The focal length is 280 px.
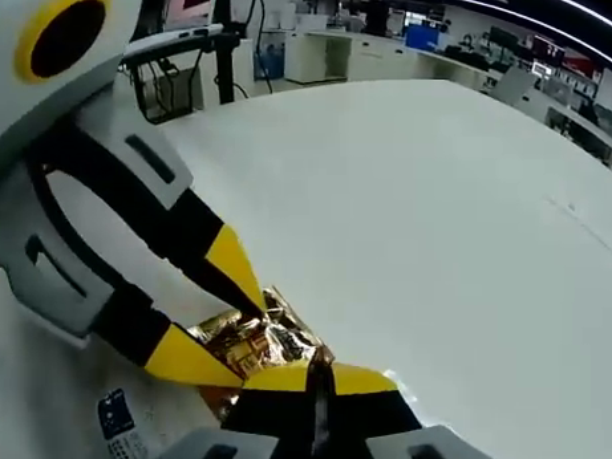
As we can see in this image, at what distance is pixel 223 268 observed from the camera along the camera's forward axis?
11.5 centimetres

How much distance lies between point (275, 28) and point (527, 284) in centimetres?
398.4

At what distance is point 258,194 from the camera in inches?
8.95

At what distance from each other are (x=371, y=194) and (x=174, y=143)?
0.795 feet

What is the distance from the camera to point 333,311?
0.148 metres

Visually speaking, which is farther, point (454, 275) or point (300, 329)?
point (454, 275)

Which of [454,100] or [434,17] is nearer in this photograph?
[454,100]

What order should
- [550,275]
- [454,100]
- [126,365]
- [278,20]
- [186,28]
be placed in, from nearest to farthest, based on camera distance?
1. [126,365]
2. [550,275]
3. [186,28]
4. [454,100]
5. [278,20]

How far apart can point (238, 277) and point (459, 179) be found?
0.249 m

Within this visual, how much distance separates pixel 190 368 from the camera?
88mm

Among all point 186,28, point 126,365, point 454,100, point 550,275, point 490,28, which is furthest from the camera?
point 490,28

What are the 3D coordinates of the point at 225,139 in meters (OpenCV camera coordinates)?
(-0.096, -0.106, 0.310)

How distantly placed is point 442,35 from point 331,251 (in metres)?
2.897

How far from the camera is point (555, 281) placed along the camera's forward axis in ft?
0.516

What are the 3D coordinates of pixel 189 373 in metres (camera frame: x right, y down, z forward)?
(-0.044, 0.052, 0.087)

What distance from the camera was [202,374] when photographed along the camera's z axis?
92 millimetres

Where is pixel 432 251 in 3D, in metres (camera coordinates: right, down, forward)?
(0.088, 0.015, 0.183)

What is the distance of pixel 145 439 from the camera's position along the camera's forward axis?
0.285 ft

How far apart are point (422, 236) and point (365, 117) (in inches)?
10.01

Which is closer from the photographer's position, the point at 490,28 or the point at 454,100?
the point at 454,100

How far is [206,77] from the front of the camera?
5.534 ft

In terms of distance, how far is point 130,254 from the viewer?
0.574 feet

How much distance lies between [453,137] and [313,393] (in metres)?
0.396
